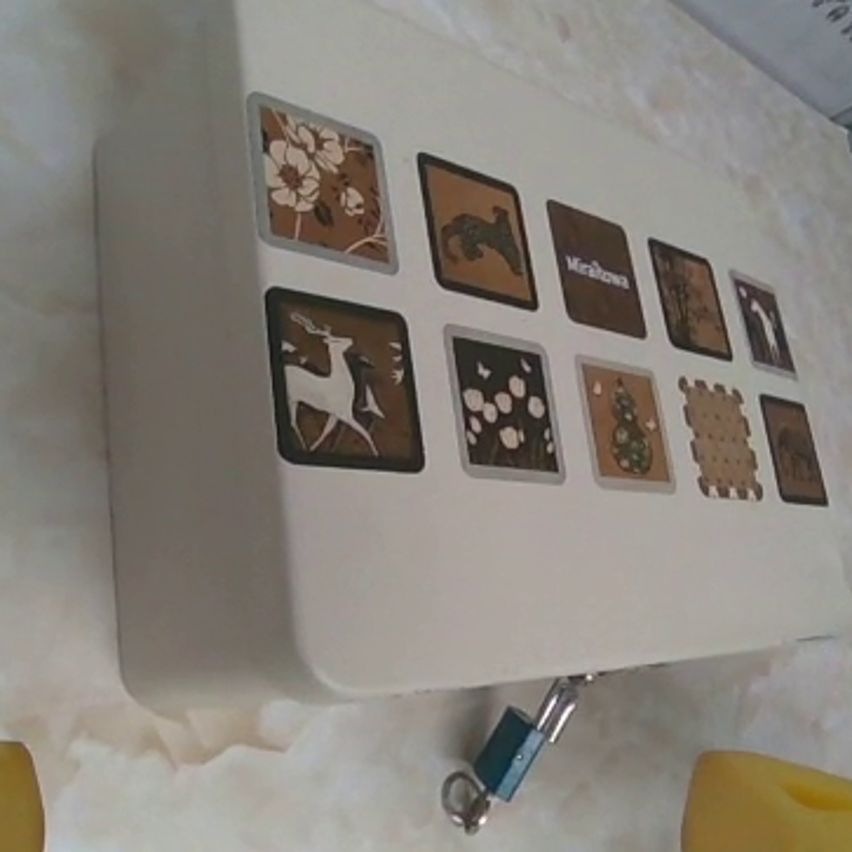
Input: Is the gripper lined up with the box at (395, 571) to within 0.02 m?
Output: no
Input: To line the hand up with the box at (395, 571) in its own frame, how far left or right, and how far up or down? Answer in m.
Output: Go 0.007 m to the right and 0.036 m down.
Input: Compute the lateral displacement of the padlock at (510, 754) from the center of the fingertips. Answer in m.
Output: My estimate is 0.046 m to the right.
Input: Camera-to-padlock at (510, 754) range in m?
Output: Maybe 0.288 m.
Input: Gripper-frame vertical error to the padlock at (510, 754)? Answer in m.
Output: It's 0.137 m down in the gripper's frame.
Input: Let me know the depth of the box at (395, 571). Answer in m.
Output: The box at (395, 571) sits about 0.196 m away.
